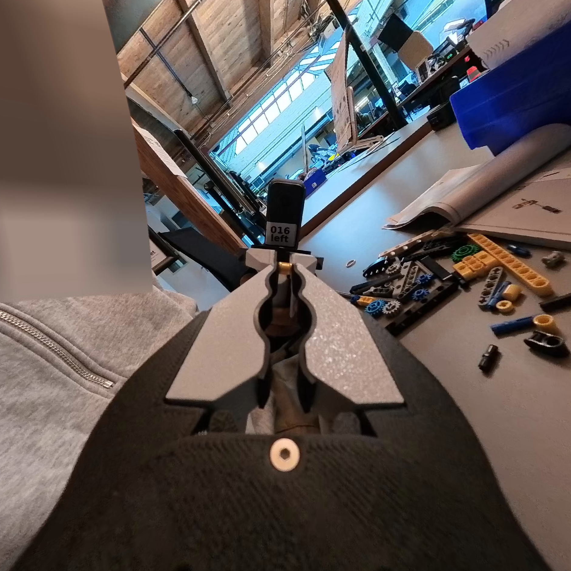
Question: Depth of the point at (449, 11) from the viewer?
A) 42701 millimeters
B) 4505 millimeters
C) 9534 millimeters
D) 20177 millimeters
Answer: B

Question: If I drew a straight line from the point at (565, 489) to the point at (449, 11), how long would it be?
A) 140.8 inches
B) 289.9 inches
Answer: B

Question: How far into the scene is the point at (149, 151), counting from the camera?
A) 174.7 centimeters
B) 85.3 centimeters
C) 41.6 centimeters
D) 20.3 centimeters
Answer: A

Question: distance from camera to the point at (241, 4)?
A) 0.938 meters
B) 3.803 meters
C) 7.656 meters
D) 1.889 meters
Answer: B

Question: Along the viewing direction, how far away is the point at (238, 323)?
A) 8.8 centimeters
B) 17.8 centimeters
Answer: A

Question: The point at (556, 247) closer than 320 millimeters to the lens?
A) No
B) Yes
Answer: B

